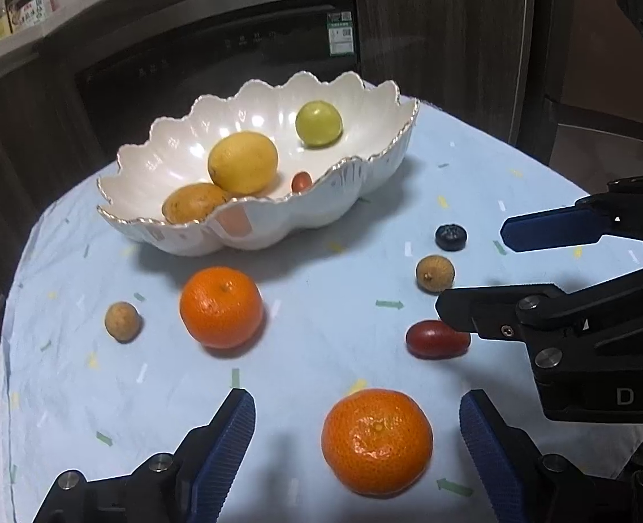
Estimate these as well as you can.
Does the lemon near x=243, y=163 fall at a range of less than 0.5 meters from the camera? yep
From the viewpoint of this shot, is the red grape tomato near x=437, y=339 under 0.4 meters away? yep
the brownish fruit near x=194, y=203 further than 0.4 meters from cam nope
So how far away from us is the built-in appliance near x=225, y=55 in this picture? Around 0.55 meters.
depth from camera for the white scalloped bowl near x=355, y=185 Roughly 0.21 meters.
